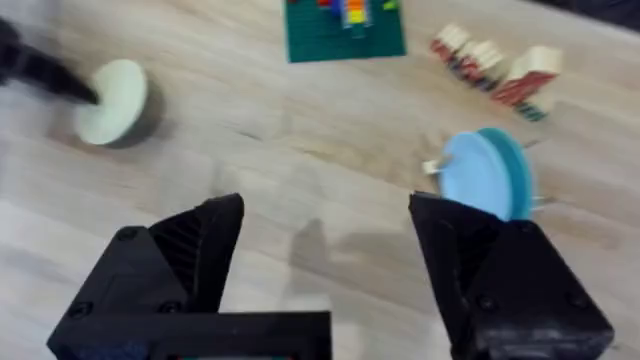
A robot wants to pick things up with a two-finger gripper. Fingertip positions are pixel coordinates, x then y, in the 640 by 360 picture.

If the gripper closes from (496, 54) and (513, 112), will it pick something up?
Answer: No

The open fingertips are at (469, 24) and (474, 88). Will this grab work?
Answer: Yes

